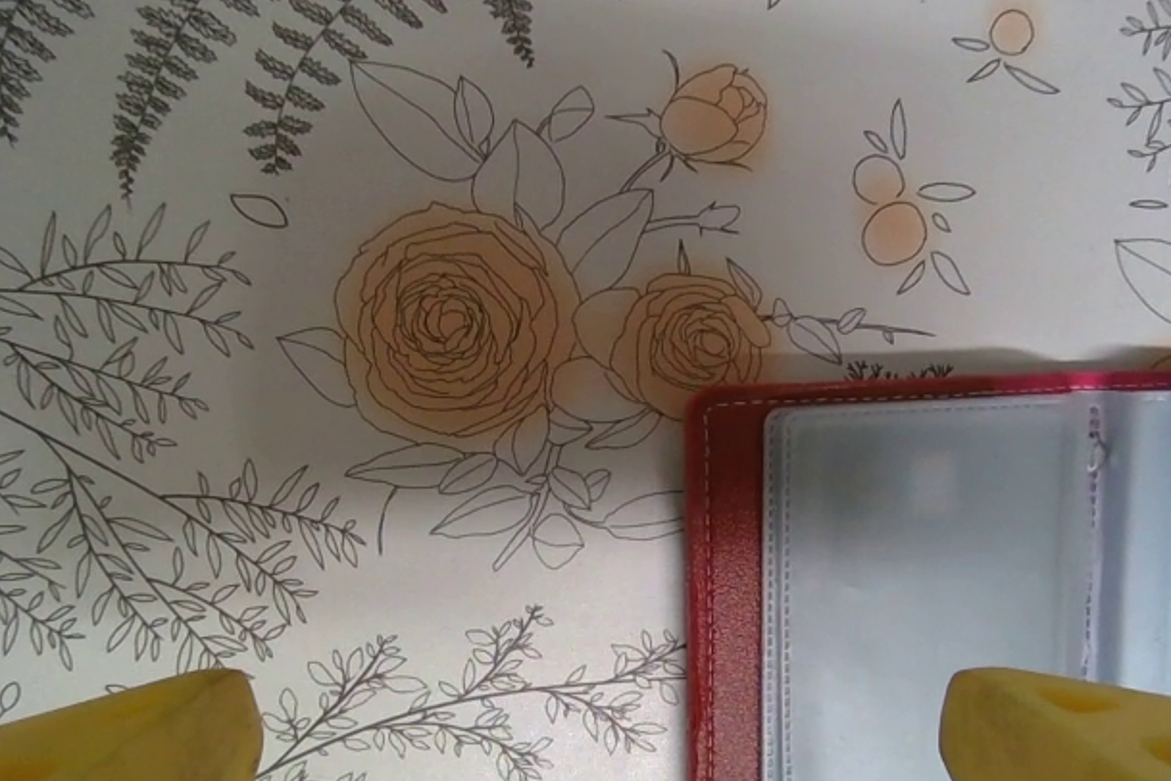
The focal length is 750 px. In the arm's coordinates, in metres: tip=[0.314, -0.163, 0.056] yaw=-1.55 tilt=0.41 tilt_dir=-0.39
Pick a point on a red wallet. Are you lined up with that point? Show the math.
Red wallet: at (729, 418)
Where the gripper would land: (587, 597)
Error right in the image: about 0.027 m
Error up in the image: about 0.032 m
Image right, in the arm's axes = (cos(yaw), sin(yaw)) = (cos(-1.55), sin(-1.55)) = (0.021, -1.000)
Image up, in the arm's axes = (-sin(yaw), cos(yaw)) = (1.000, 0.021)
Move = error right * image right + error up * image up = 0.027 * (0.021, -1.000) + 0.032 * (1.000, 0.021) = (0.033, -0.026) m
Target = tip + move = (0.314, -0.163) + (0.033, -0.026) = (0.347, -0.189) m
Length of the move = sqrt(0.033^2 + (-0.026)^2) = 0.042 m
Lined up (within 0.02 m)? 0.042 >= 0.02, so no
